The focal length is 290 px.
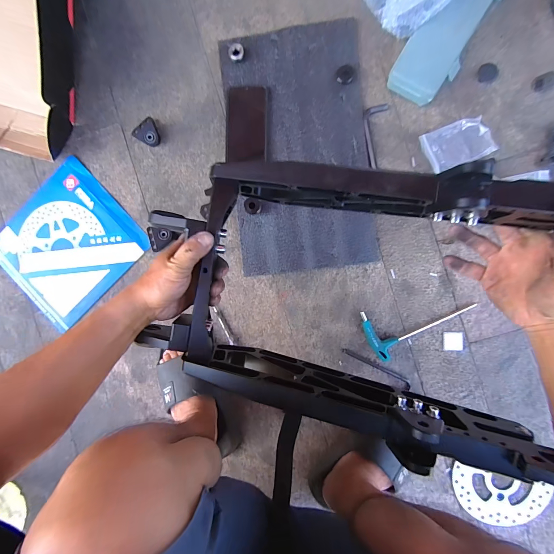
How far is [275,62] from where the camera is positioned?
1.737ft

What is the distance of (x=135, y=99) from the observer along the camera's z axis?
0.56 metres

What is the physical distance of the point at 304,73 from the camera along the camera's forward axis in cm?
52.9

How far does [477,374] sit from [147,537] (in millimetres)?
566

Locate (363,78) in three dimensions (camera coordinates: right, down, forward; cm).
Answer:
(15.6, -35.6, 52.3)

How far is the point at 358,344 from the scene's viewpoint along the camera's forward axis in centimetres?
54.2

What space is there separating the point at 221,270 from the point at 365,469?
0.39 metres

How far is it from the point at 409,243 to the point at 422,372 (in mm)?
237

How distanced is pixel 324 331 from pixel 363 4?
0.59 meters

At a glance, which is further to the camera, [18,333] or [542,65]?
[18,333]

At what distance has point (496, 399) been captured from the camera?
0.52 meters

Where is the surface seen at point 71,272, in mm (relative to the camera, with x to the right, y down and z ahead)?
(-405, -8, 576)

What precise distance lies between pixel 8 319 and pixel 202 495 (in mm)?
616

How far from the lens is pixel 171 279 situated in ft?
1.02

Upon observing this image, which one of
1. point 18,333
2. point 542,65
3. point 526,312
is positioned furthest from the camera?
point 18,333

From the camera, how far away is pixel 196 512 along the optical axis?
0.663 ft

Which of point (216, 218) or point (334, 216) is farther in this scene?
point (334, 216)

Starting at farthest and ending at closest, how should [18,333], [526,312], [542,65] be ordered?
[18,333] → [542,65] → [526,312]

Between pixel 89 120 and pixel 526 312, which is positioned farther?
pixel 89 120

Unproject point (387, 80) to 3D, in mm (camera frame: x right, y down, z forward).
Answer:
(196, -350, 519)

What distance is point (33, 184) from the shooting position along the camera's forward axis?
0.59 m

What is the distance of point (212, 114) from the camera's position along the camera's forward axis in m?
0.55

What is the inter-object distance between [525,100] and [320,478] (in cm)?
76.3
